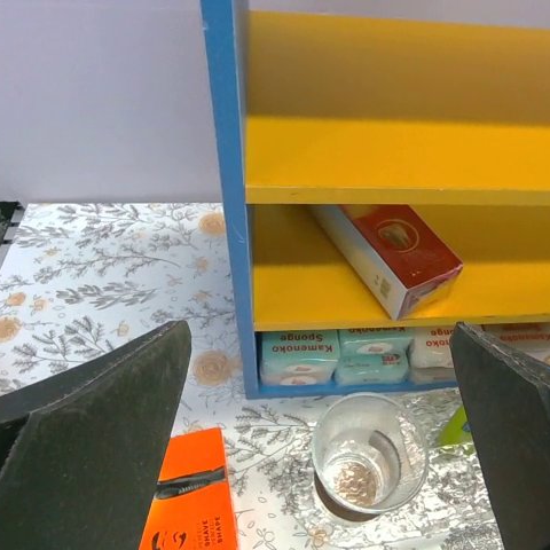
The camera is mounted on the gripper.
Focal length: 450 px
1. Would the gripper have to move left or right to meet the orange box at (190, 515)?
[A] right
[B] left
B
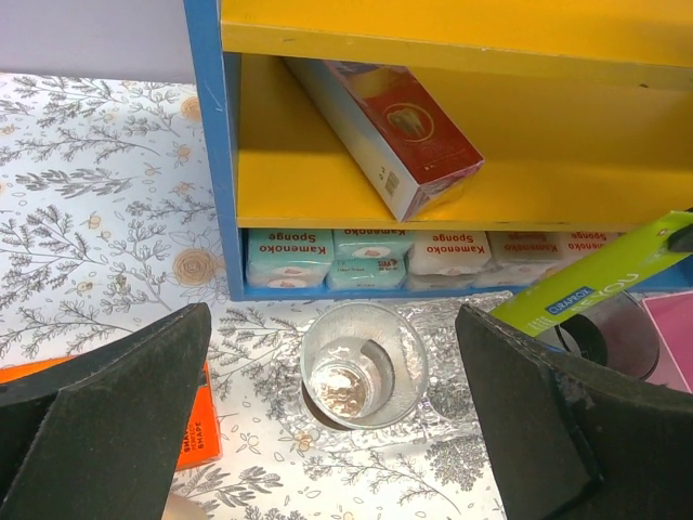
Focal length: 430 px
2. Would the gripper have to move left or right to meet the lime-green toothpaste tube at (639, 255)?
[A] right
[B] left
A
